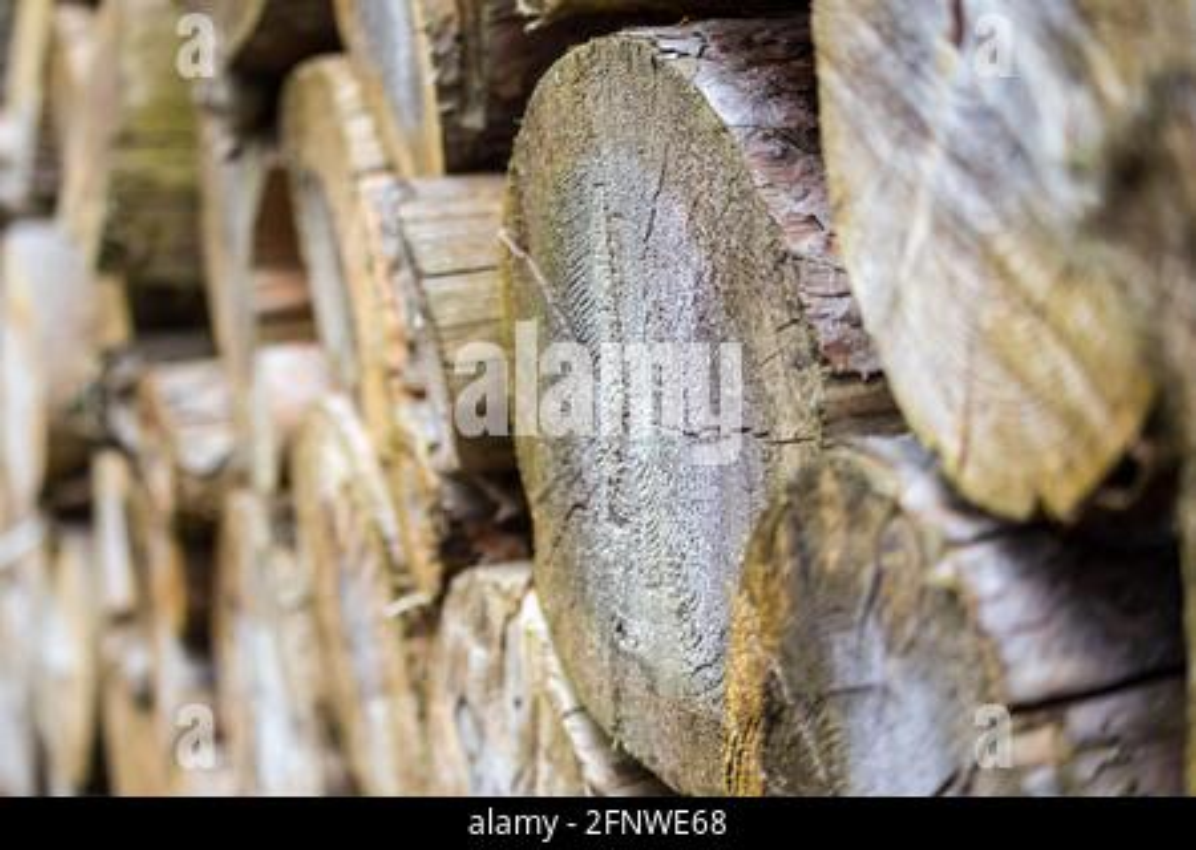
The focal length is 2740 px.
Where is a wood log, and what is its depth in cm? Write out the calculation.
Position in the image: (732, 333)
Edge pixels: (647, 763), (695, 25)
Span in the image = sqrt((695 - 647)**2 + (763 - 25)**2) = 740 px
Physical span ~ 18.0 cm
Depth = focal length * physical span / span in the image = 2740 * 18.0 / 740 = 66.6 cm
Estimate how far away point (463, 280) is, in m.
0.808
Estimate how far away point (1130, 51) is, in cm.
49.0
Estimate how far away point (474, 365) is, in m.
0.800
